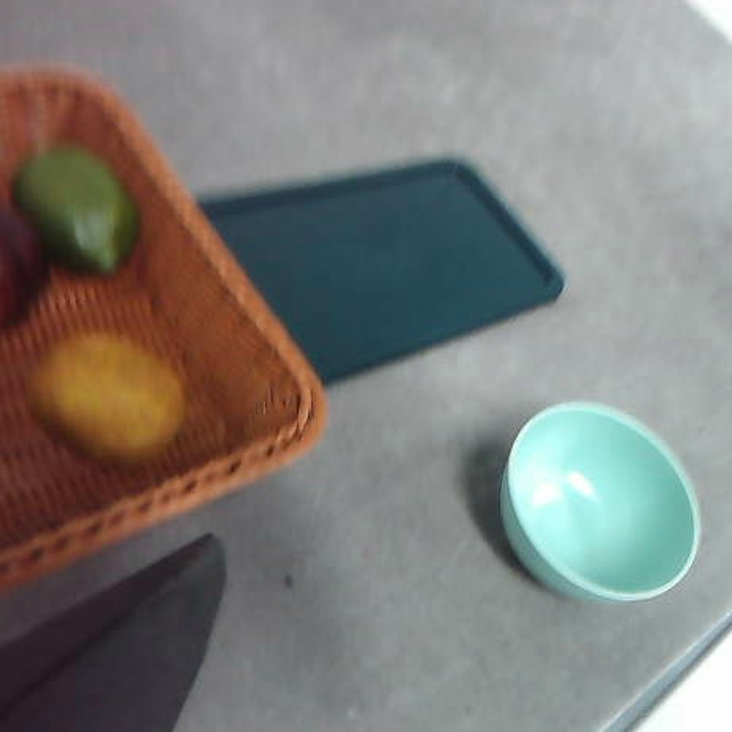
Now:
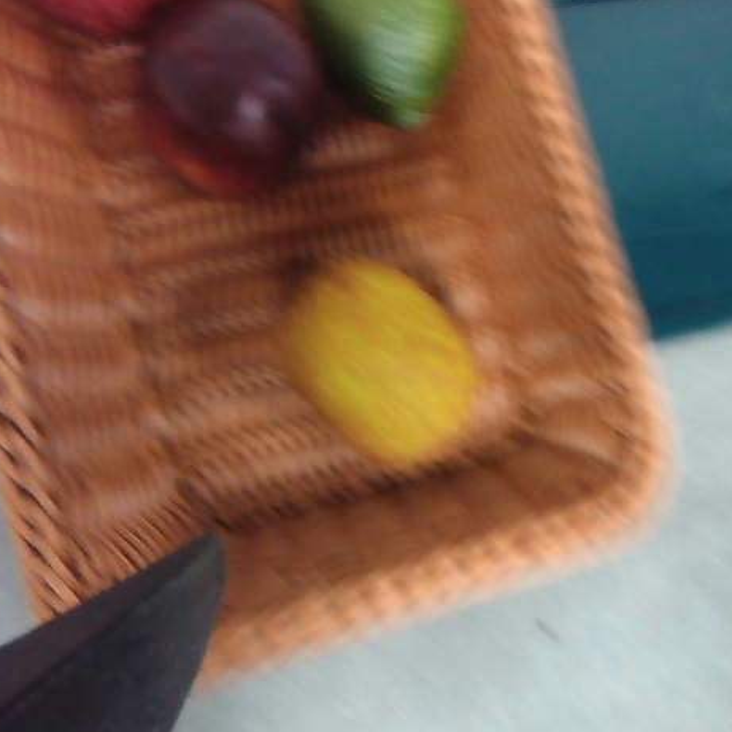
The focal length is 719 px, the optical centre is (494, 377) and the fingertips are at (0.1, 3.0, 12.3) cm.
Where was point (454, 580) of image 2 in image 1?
[185, 497]
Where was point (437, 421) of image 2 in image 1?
[158, 417]
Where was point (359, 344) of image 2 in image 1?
[90, 371]
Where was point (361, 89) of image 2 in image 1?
[70, 252]
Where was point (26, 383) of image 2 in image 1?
out of view
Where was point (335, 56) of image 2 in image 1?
[50, 235]
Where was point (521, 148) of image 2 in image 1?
[188, 263]
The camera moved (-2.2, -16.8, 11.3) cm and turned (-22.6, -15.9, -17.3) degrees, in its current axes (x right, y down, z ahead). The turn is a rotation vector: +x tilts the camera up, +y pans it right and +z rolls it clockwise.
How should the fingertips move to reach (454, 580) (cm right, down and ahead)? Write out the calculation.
Same point in image 1: (185, 497)
Lens distortion: small
With the camera's turn undone = (185, 497) rotated by (22.6, 15.9, 17.3) degrees = (416, 149)
Parallax in y = 149 - 580 = -431 px
Pixels from centre = 149 - 377 = -228 px
Depth = (focal length * move down - pixels from centre * move ahead) / parallax = (719 * (-16.8) - (-228) * 11.3) / (-431) = (-12079.2 - (-2576.4)) / (-431) = -9502.8 / (-431) = 22.0 cm
Right of the camera = (x - centre x) * depth / focal length = (454 - 494) * 22.0 / 719 = -1.2 cm
Down from the camera = (y - centre y) * depth / focal length = (580 - 377) * 22.0 / 719 = 6.2 cm
From the fingertips = (right, down, depth) - fingertips = (-1.2, 6.2, 22.0) - (0.1, 3.0, 12.3) = (-1.3, 3.2, 9.7) cm
Between the fingers? no
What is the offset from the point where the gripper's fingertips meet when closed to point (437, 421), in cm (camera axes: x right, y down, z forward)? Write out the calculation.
Same point in image 1: (158, 417)
Lens distortion: small
With the camera's turn undone = (158, 417) rotated by (22.6, 15.9, 17.3) degrees = (407, 61)
Parallax in y = 61 - 421 = -360 px
Pixels from centre = 61 - 377 = -316 px
Depth = (focal length * move down - pixels from centre * move ahead) / parallax = (719 * (-16.8) - (-316) * 11.3) / (-360) = (-12079.2 - (-3570.8)) / (-360) = -8508.4 / (-360) = 23.6 cm
Right of the camera = (x - centre x) * depth / focal length = (437 - 494) * 23.6 / 719 = -1.9 cm
Down from the camera = (y - centre y) * depth / focal length = (421 - 377) * 23.6 / 719 = 1.4 cm
From the fingertips = (right, down, depth) - fingertips = (-1.9, 1.4, 23.6) - (0.1, 3.0, 12.3) = (-2.0, -1.6, 11.3) cm
Between the fingers? no
